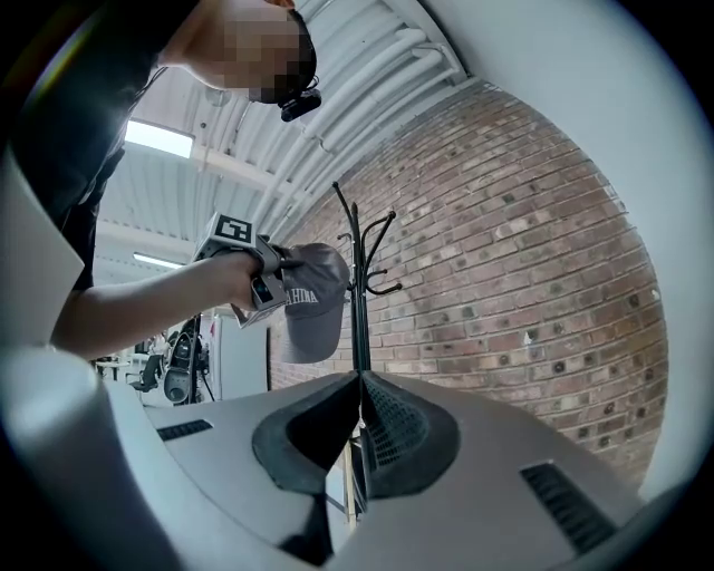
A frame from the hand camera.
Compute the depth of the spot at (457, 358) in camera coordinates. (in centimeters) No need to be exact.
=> 51 centimetres
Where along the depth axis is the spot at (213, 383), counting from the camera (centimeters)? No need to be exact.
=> 123 centimetres
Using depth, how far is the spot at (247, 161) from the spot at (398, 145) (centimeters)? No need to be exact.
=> 150 centimetres
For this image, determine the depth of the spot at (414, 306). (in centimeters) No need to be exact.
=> 66 centimetres
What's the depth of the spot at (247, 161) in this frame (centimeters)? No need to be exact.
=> 129 centimetres
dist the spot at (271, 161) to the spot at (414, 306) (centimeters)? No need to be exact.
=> 188 centimetres
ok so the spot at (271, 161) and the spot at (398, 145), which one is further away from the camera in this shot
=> the spot at (271, 161)
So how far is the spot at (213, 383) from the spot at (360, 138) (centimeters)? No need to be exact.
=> 251 centimetres
